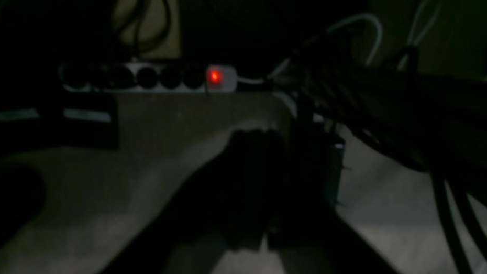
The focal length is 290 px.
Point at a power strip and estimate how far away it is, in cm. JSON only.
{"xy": [136, 76], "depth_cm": 52.9}
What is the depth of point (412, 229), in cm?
83.2
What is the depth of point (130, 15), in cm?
56.8
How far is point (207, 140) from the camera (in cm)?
70.0
